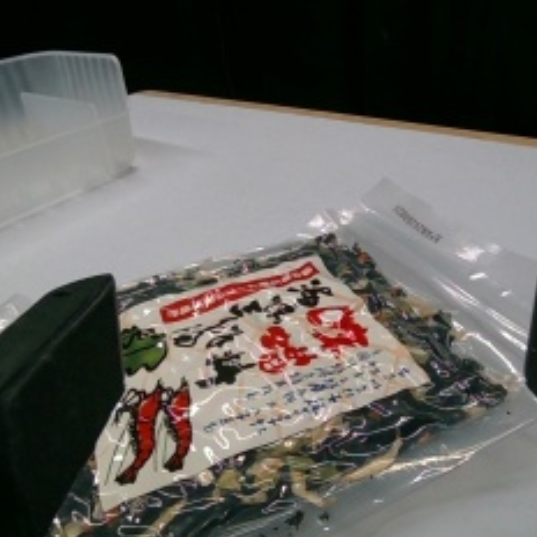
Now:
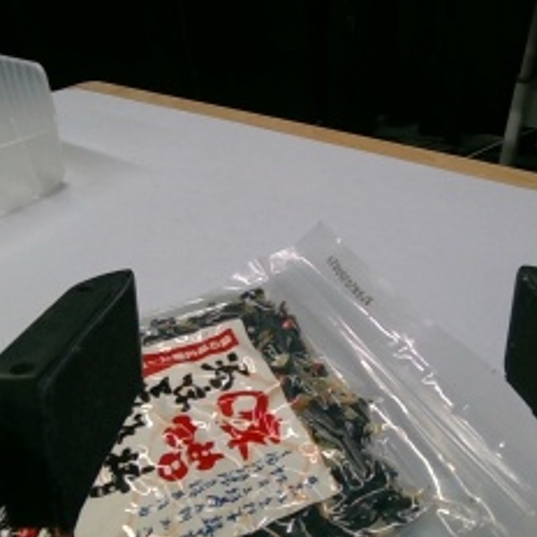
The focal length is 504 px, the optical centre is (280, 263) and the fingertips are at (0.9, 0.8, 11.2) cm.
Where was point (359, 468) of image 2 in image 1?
[447, 362]
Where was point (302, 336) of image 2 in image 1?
[377, 268]
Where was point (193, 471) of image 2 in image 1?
[291, 366]
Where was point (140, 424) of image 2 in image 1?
[238, 333]
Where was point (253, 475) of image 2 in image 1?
[347, 369]
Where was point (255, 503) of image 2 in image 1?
[352, 389]
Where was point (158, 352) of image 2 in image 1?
[245, 282]
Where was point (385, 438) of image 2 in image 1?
[467, 342]
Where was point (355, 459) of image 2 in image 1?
[442, 355]
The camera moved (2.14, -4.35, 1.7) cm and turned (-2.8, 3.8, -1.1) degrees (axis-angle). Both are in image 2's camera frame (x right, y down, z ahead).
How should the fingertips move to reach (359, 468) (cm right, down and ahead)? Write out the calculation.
In image 1: (447, 362)
Lens distortion: small
Corrected for the turn = (447, 362) rotated by (2.8, -3.8, 1.1) degrees = (408, 338)
Disparity in y = 338 − 468 = -130 px
Pixels from centre = 338 − 263 = 75 px
Depth = (focal length × move down − pixels from centre × move ahead) ÷ disparity = (504 × (-4.35) − 75 × 1.7) ÷ (-130) = (-2192.4 − 127.5) ÷ (-130) = -2319.9 ÷ (-130) = 17.8 cm
Right of the camera = (x − centre x) × depth ÷ focal length = (359 − 280) × 17.8 ÷ 504 = 2.8 cm
Down from the camera = (y − centre y) × depth ÷ focal length = (468 − 263) × 17.8 ÷ 504 = 7.2 cm
From the fingertips = (right, down, depth) − fingertips = (2.8, 7.2, 17.8) − (0.9, 0.8, 11.2) = (1.9, 6.4, 6.6) cm
Between the fingers? no
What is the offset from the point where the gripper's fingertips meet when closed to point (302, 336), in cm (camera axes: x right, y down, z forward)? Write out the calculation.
In image 1: (377, 268)
Lens distortion: small
Corrected for the turn = (377, 268) rotated by (2.8, -3.8, 1.1) degrees = (343, 245)
Disparity in y = 245 − 336 = -91 px
Pixels from centre = 245 − 263 = -18 px
Depth = (focal length × move down − pixels from centre × move ahead) ÷ disparity = (504 × (-4.35) − (-18) × 1.7) ÷ (-91) = (-2192.4 − (-30.6)) ÷ (-91) = -2161.8 ÷ (-91) = 23.8 cm
Right of the camera = (x − centre x) × depth ÷ focal length = (302 − 280) × 23.8 ÷ 504 = 1.0 cm
Down from the camera = (y − centre y) × depth ÷ focal length = (336 − 263) × 23.8 ÷ 504 = 3.4 cm
From the fingertips = (right, down, depth) − fingertips = (1.0, 3.4, 23.8) − (0.9, 0.8, 11.2) = (0.1, 2.6, 12.6) cm
Between the fingers? no
